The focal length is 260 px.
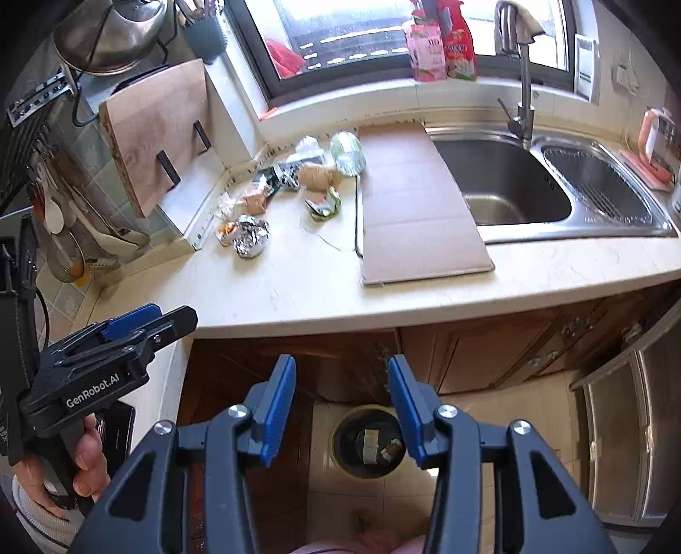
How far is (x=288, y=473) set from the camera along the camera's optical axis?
26.45 inches

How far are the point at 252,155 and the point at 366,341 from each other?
1.811 feet

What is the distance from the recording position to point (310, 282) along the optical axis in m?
0.350

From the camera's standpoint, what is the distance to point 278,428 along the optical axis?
3.25 inches

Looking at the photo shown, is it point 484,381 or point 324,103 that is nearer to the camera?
point 324,103

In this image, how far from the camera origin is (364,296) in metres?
0.315

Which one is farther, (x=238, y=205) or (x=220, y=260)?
(x=238, y=205)

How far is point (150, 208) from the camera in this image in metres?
0.351

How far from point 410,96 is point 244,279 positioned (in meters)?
0.604

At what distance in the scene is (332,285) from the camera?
33.6 centimetres

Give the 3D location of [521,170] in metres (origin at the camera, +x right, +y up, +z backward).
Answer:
(0.451, 0.305, -0.486)

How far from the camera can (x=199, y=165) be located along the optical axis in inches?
19.93

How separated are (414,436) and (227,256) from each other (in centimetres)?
44.8

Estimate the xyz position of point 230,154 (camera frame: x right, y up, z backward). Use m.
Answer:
(-0.292, 0.364, -0.575)

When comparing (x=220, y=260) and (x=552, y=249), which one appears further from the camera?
(x=220, y=260)

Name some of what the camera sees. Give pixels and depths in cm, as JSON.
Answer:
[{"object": "cutting board", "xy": [158, 132], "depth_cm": 30.3}]

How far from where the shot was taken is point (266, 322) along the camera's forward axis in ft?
1.092

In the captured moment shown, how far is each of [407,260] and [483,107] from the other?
0.588 m
